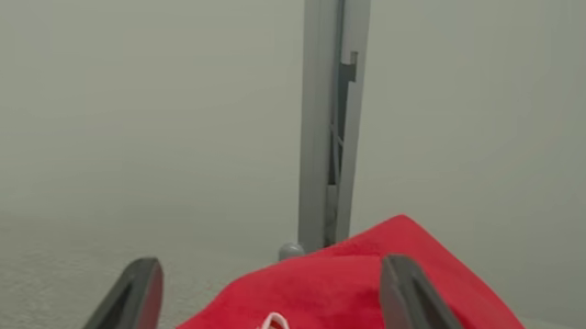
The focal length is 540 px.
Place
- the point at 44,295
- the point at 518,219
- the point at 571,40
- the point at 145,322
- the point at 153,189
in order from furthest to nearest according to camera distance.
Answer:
the point at 153,189
the point at 518,219
the point at 571,40
the point at 44,295
the point at 145,322

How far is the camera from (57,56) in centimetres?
77.4

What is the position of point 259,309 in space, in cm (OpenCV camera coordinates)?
(-1.5, 6.5, 23.8)

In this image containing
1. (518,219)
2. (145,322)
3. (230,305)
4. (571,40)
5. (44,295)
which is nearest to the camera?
(145,322)

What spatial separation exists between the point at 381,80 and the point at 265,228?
24.9 centimetres

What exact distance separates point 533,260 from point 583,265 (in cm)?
5.0

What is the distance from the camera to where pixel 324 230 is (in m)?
0.73

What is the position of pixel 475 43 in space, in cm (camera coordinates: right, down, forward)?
(18.7, -12.4, 58.4)

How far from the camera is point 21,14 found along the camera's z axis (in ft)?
2.55

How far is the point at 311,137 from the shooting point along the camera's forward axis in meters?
0.68

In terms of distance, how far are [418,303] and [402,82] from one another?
0.56 metres

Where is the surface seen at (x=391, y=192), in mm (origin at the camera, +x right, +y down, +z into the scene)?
(119, 35, 665)

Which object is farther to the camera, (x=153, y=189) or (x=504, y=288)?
(x=153, y=189)

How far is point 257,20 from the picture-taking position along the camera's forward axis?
2.147 ft

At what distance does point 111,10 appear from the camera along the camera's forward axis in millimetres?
721

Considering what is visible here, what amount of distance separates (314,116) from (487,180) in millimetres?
212

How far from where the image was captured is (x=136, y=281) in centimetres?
9.4

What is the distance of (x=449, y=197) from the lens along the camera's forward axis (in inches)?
25.15

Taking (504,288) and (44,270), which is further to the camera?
(504,288)

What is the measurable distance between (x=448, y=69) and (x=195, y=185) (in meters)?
0.36

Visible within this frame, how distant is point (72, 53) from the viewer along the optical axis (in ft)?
2.51

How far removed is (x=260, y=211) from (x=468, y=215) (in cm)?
26.3

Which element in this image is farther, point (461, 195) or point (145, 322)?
point (461, 195)
